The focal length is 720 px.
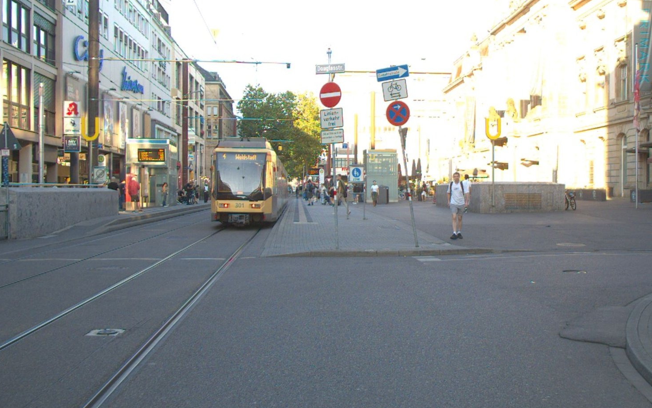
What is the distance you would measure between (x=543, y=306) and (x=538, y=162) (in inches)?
2342

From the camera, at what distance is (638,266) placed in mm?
13759

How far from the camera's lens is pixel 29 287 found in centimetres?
1159

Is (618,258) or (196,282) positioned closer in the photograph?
(196,282)

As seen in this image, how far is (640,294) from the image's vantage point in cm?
1020

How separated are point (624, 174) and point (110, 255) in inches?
1813

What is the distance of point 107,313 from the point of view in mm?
9011

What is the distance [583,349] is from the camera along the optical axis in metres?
6.79

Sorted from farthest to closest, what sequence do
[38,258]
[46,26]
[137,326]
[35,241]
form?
1. [46,26]
2. [35,241]
3. [38,258]
4. [137,326]

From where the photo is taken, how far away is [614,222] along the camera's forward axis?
1075 inches

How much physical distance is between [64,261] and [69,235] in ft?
27.4

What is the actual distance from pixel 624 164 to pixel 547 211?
23.0 metres

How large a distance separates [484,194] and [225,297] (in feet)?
87.4

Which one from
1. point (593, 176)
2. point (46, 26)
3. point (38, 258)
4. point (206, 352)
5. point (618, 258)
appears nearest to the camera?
point (206, 352)

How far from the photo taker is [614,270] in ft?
44.1

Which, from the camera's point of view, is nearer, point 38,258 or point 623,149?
point 38,258

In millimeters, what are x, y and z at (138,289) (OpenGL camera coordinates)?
(-2873, -1251, -11230)

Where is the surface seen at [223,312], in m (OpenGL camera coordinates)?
(-1.27, -1.28, -8.99)

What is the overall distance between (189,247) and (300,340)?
12.8 m

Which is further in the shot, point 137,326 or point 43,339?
point 137,326

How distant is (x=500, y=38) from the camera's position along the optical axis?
3055 inches

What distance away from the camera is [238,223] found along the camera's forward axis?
88.5 feet

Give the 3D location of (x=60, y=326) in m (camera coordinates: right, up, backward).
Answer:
(-3.02, -1.33, -8.38)
